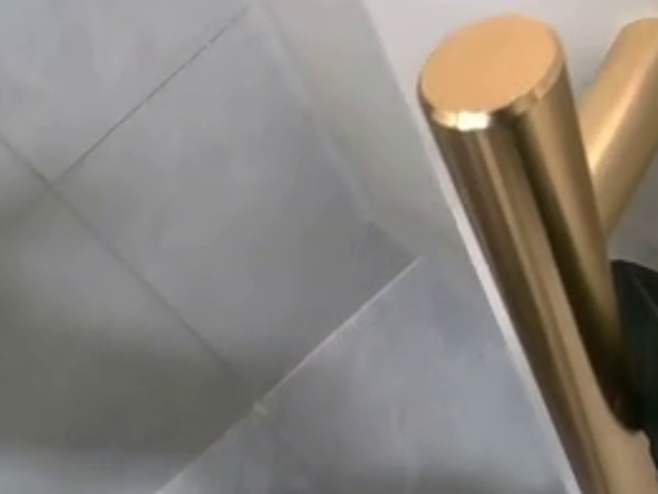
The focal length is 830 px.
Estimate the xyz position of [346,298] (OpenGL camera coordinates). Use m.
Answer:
(0.016, -0.060, -0.947)

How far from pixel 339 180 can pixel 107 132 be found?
257 mm

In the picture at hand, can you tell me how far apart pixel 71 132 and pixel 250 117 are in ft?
0.550

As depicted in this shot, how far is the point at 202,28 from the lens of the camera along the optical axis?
693 mm

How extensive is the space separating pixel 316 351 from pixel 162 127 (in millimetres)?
354

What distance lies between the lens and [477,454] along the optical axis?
818 millimetres

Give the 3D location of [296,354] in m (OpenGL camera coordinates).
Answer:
(-0.041, -0.125, -0.952)

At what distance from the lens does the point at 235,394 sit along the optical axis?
94.2 cm

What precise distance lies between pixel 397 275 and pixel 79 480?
0.436 metres

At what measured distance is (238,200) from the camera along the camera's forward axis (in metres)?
0.806

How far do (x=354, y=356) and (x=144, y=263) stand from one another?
0.277 m

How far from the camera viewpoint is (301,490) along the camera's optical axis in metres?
0.868

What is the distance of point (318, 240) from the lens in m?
0.881

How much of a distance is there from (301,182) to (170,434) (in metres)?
0.339

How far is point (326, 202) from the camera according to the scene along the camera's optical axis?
0.861 m

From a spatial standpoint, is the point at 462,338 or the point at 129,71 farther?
the point at 462,338

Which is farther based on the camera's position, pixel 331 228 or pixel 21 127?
pixel 331 228

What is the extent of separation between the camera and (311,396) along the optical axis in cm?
93.0

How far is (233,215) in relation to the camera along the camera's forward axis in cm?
81.1

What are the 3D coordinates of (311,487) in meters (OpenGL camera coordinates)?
(-0.021, -0.256, -0.862)

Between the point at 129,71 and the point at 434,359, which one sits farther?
the point at 434,359
